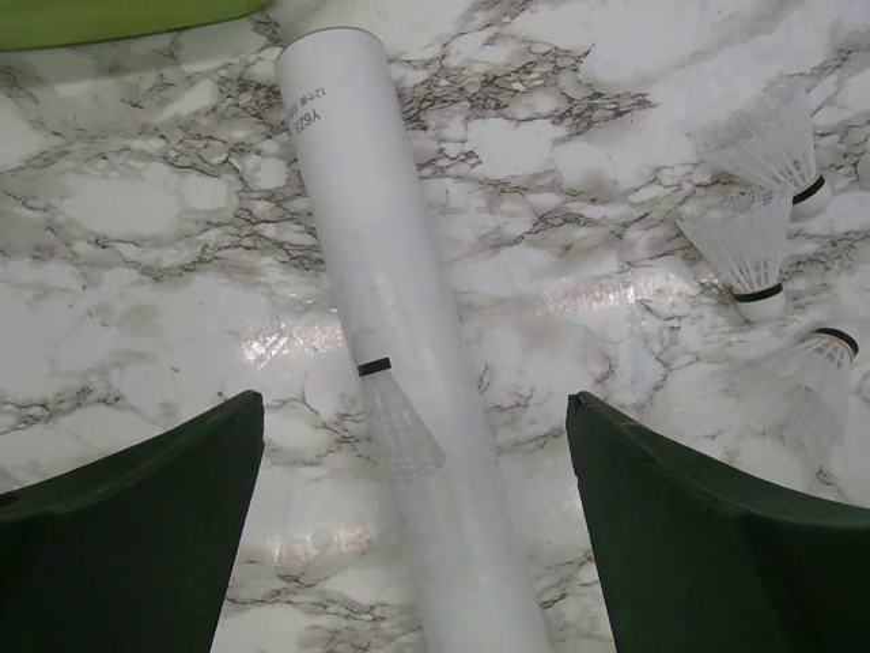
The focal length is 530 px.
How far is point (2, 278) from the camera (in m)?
0.342
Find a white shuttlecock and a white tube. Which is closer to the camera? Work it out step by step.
White shuttlecock: at (741, 234), depth ≈ 30.8 cm
White tube: at (397, 312), depth ≈ 28.0 cm
Compare the depths: 28.0 < 30.8
Closer to the camera: white tube
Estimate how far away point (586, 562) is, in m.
0.329
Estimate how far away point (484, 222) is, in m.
0.344
